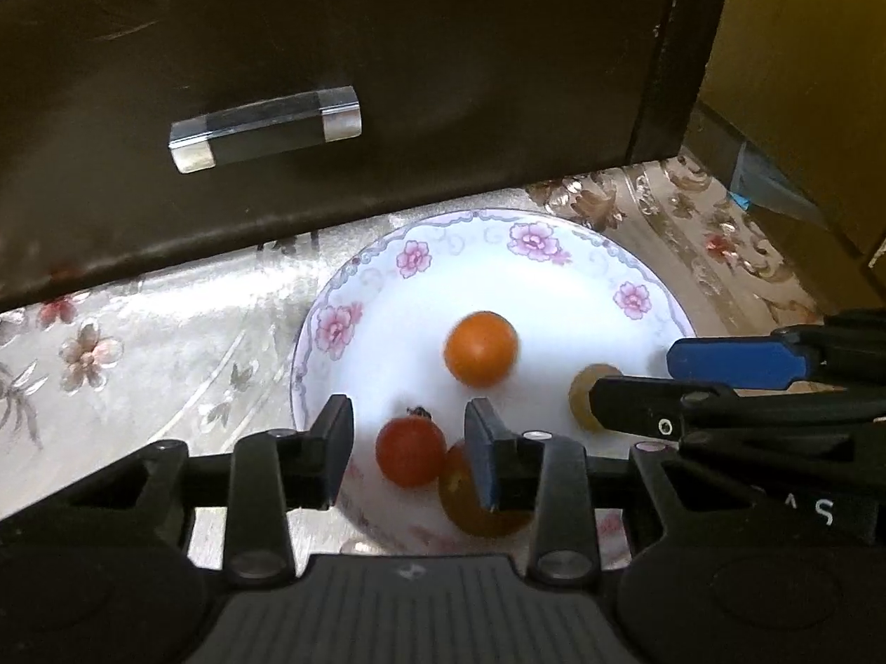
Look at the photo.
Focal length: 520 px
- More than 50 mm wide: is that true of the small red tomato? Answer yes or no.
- No.
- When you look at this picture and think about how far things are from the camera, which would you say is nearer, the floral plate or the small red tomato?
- The small red tomato.
